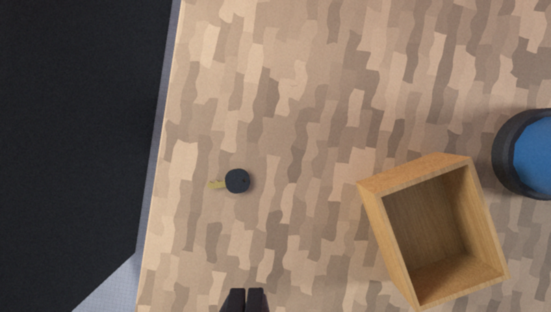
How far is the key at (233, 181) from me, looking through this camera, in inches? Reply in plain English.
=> The key at (233, 181) appears at a camera distance of 13.1 inches.
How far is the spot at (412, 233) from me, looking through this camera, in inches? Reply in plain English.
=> The spot at (412, 233) appears at a camera distance of 13.4 inches.
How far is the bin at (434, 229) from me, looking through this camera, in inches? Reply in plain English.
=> The bin at (434, 229) appears at a camera distance of 13.4 inches.
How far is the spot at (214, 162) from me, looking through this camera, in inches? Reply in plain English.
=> The spot at (214, 162) appears at a camera distance of 13.2 inches.
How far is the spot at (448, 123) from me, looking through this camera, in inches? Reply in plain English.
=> The spot at (448, 123) appears at a camera distance of 13.2 inches.
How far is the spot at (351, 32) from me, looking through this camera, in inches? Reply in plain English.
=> The spot at (351, 32) appears at a camera distance of 12.8 inches.
